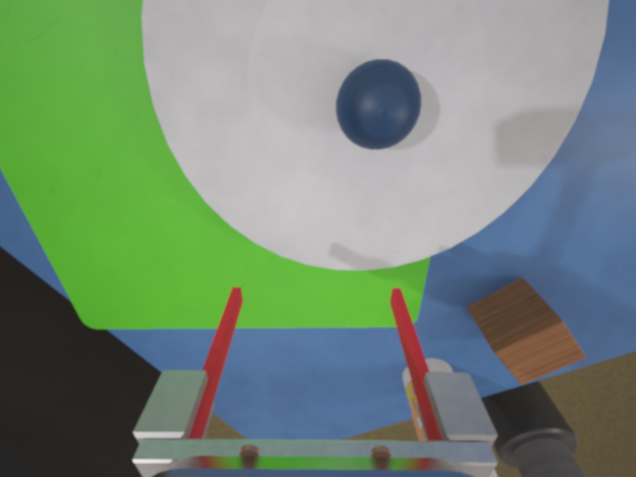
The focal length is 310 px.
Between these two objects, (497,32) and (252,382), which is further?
(252,382)

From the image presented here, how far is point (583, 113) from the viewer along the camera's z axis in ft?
0.653

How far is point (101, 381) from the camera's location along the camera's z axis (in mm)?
471

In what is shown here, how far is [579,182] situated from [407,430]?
2288 millimetres

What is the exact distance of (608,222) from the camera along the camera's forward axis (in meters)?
0.239

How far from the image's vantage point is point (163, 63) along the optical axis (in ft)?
0.552

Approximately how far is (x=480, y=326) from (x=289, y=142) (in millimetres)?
212

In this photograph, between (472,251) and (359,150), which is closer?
(359,150)

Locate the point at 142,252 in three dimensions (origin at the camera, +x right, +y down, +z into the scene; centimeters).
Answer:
(-14.2, 1.1, 25.1)

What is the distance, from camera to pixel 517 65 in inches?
6.96

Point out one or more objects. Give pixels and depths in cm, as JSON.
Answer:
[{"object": "block", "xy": [525, 331], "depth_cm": 23.3}, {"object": "plate", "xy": [289, 145], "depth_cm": 20.4}, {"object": "ball", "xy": [378, 104], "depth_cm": 15.0}]

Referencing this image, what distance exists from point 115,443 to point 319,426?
1.019ft

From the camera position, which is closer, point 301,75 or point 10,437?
point 301,75

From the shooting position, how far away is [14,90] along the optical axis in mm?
190

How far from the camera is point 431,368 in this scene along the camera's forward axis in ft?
1.010

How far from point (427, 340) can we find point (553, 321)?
109 millimetres

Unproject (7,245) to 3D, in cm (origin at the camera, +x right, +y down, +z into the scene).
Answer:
(-24.7, 0.5, 24.7)

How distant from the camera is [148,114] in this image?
198 mm
